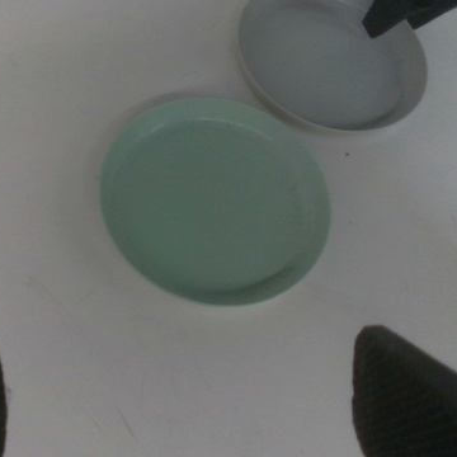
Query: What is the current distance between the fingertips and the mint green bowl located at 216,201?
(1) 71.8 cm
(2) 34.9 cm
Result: (2)
